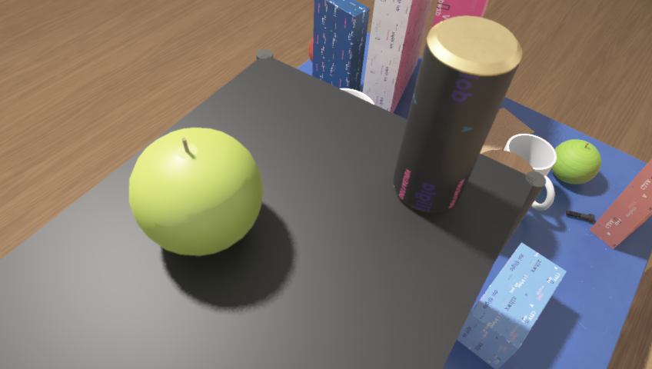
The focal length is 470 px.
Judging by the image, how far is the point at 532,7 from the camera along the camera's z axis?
2.272 metres

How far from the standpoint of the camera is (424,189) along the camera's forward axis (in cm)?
32.9

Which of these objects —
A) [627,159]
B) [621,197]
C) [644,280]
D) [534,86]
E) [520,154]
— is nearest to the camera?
[621,197]

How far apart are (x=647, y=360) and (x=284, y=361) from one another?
0.671 m

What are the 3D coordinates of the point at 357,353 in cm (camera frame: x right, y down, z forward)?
(1.9, 10.2, 28.4)

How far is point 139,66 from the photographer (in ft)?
6.119

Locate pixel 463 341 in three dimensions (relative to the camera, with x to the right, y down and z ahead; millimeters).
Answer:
(170, 195, 583)

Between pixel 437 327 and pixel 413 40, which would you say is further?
pixel 413 40

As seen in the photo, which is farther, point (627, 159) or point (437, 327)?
point (627, 159)

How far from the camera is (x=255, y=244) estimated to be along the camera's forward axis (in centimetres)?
32.8

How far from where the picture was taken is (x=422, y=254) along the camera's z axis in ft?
1.077

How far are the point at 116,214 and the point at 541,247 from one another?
1.909 feet

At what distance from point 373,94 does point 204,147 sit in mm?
548

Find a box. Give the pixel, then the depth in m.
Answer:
(339, 41), 0.756 m

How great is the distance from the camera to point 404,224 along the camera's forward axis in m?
0.344

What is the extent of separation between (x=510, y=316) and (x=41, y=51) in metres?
2.039

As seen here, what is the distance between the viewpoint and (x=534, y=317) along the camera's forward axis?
1.753 ft

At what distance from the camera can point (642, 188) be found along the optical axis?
607mm

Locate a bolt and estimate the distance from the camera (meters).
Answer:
(580,215), 0.711 meters

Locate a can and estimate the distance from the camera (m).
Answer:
(453, 109), 0.270 m
